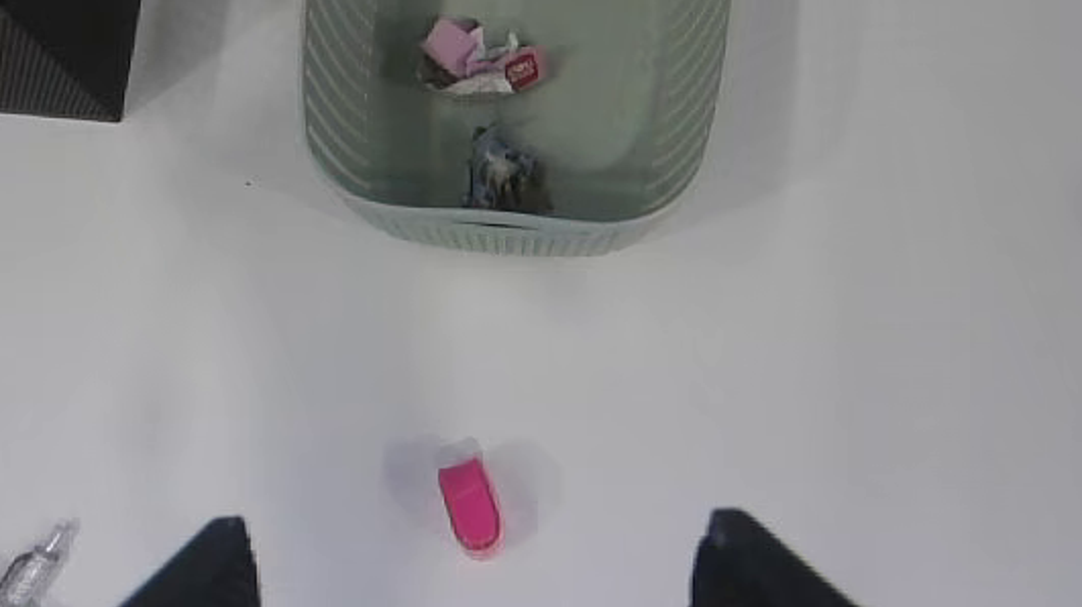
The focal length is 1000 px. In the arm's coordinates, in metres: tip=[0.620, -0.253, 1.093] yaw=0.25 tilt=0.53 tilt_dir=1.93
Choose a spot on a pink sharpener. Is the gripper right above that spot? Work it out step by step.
Pink sharpener: pixel (465, 483)
Going straight down, the gripper lands at: (499, 460)
Gap right in the picture ≈ -0.013 m
Gap up in the picture ≈ -0.008 m
Picture right, in the arm's axes = (cos(yaw), sin(yaw)) = (cos(0.25), sin(0.25)) = (0.969, 0.247)
Picture up, in the arm's axes = (-sin(yaw), cos(yaw)) = (-0.247, 0.969)
Move = gap right × picture right + gap up × picture up = -0.013 × (0.969, 0.247) + (-0.008) × (-0.247, 0.969) = (-0.011, -0.011) m
New position = tip + move = (0.620, -0.253) + (-0.011, -0.011) = (0.609, -0.264) m
Distance to move = √((-0.011)² + (-0.011)²) = 0.016 m
Lined up (within 0.02 m)? 0.016 < 0.02, so yes
